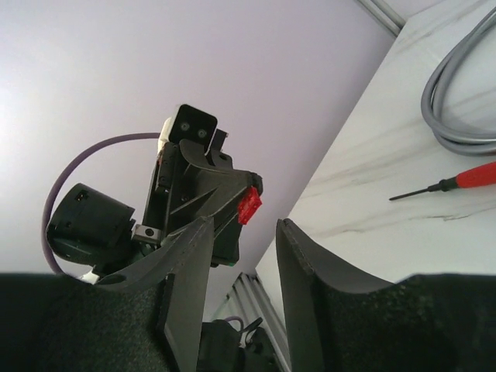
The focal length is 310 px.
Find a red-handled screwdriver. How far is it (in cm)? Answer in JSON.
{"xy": [481, 176], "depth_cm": 33.2}
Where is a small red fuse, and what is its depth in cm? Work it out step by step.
Pixel: (250, 203)
Opposite edges: (239, 221), (257, 192)
Size in the image = √((257 - 239)² + (221 - 192)²) = 34 px
True size ≈ 1.9 cm
Depth = focal length · true size / size in the image = 310 · 1.9 / 34 = 17.3 cm
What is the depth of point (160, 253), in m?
0.096
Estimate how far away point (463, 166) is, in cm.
37.9
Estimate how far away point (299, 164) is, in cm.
75.6
